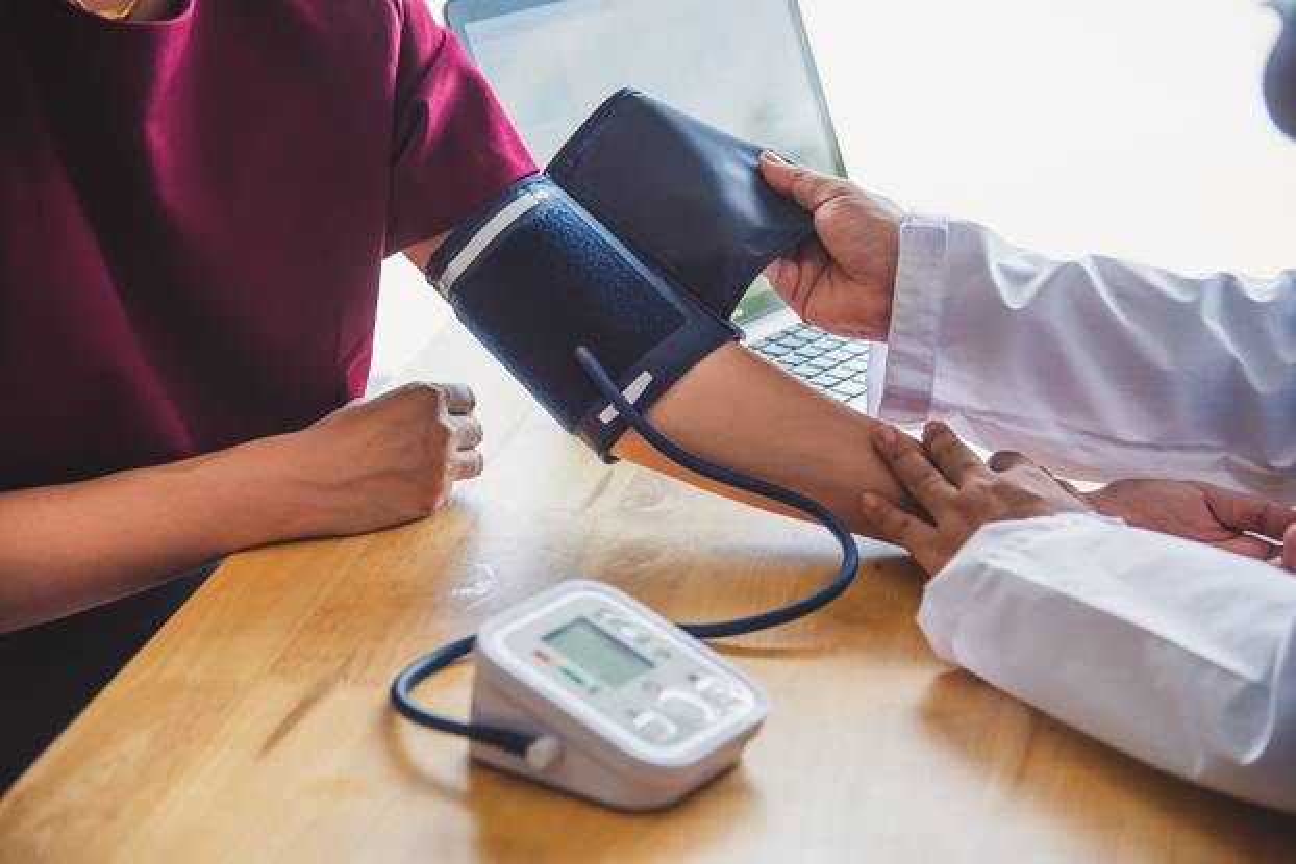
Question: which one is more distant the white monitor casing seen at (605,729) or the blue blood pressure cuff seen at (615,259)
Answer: blue blood pressure cuff

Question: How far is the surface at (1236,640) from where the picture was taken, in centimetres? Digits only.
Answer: 102.0

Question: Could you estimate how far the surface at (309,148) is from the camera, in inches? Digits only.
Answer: 52.3

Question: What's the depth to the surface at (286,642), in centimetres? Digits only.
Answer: 115.0

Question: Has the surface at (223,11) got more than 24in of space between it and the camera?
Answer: yes

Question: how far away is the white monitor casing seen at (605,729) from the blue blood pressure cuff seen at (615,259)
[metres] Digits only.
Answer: 0.378

